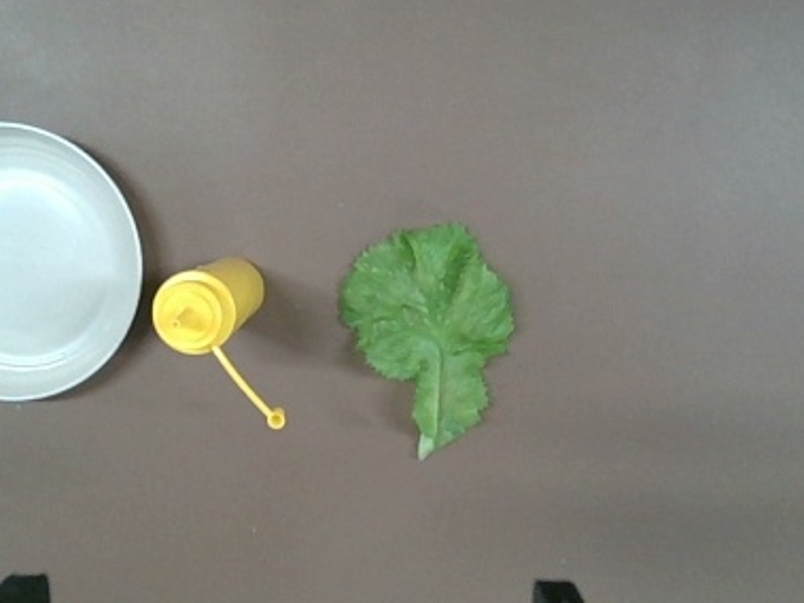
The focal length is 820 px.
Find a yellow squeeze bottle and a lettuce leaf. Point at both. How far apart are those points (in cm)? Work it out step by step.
Yellow squeeze bottle: pixel (204, 302), depth ≈ 45.2 cm
Lettuce leaf: pixel (425, 306), depth ≈ 58.7 cm
Gap in the image plane ≈ 13.3 cm
Depth gap = 58.7 - 45.2 = 13.5 cm
Distance = sqrt(gap in the image plane^2 + depth gap^2) = sqrt(13.3^2 + 13.5^2) = 19.0 cm
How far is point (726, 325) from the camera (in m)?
0.60
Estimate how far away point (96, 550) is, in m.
0.63
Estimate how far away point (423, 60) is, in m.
0.58
